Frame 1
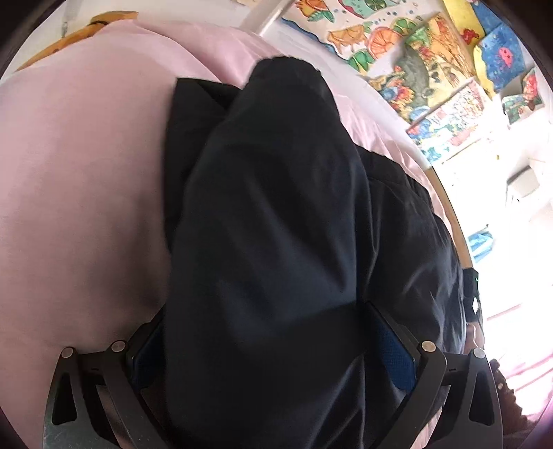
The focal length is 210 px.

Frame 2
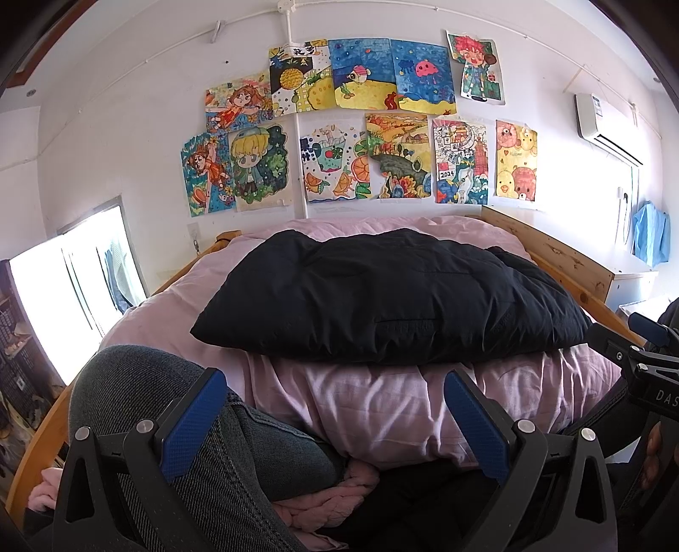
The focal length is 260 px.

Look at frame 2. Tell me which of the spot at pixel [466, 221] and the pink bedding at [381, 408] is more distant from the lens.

the spot at pixel [466, 221]

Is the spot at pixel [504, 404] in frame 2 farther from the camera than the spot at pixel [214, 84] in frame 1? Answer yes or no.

yes

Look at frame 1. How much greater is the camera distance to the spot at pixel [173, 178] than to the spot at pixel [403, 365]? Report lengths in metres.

around 0.026 meters

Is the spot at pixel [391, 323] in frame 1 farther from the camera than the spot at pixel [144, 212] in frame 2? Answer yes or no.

no

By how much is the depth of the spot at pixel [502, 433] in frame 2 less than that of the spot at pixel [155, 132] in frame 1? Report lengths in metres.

0.029 meters

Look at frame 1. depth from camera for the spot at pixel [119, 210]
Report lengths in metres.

around 0.069 meters

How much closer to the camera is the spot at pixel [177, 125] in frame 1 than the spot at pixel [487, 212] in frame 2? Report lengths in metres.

0.812 meters

